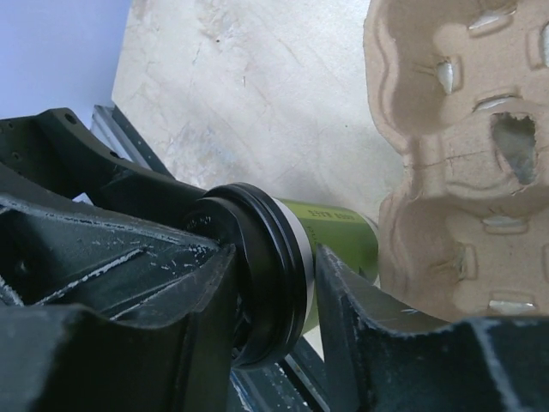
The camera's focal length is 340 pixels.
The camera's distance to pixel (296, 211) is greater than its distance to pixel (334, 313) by 65 mm.
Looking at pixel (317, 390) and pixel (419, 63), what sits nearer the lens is pixel (419, 63).
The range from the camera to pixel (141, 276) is 145 mm.
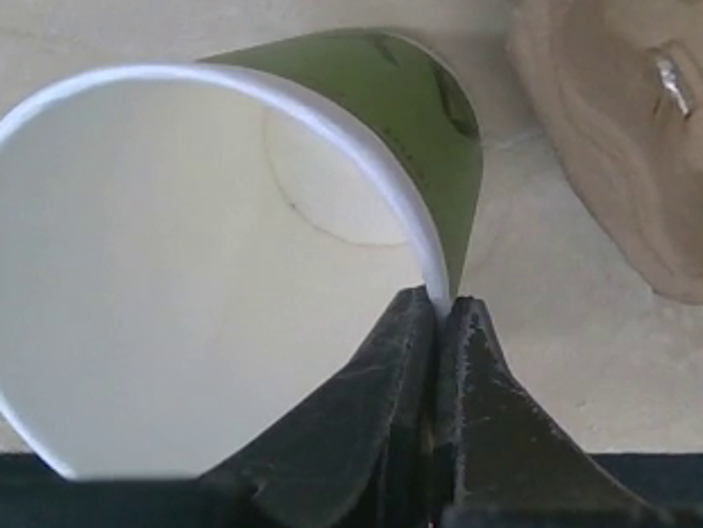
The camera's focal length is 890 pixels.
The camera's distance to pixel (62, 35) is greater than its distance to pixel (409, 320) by 130 mm.
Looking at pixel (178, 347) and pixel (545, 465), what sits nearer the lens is pixel (545, 465).
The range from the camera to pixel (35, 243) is 166 mm.
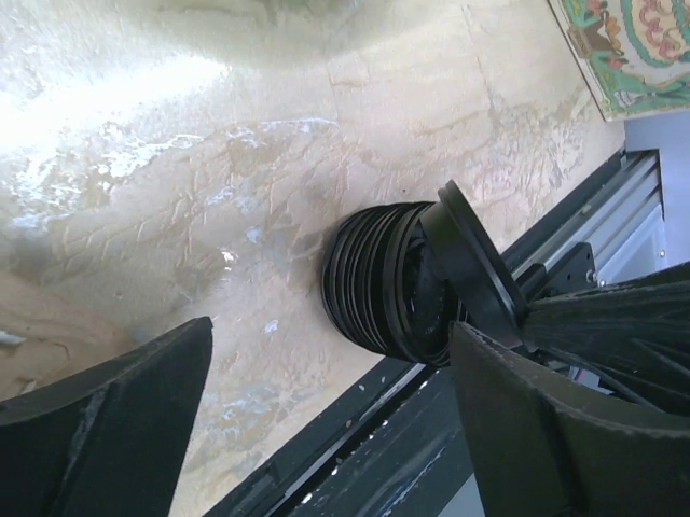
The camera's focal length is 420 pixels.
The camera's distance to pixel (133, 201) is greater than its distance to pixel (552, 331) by 37 mm.
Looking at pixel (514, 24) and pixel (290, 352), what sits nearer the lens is pixel (290, 352).
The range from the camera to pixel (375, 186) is 274 mm.
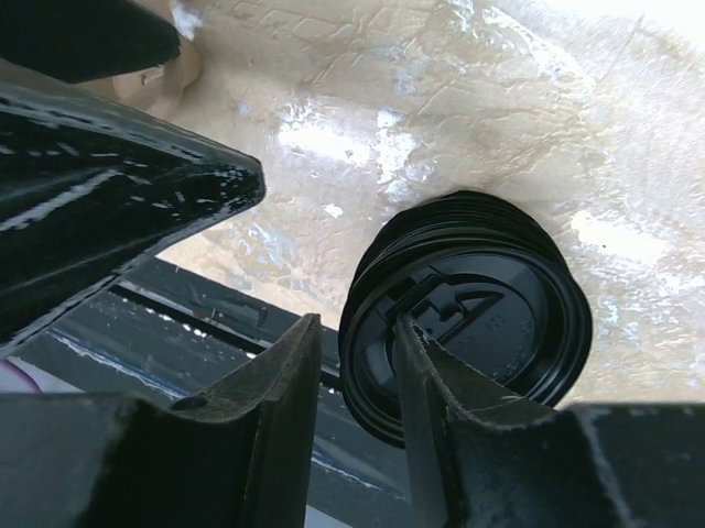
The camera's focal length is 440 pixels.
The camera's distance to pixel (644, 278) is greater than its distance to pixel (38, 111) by 116 mm.
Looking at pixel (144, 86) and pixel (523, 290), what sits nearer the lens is pixel (523, 290).
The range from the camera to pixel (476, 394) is 78 mm.
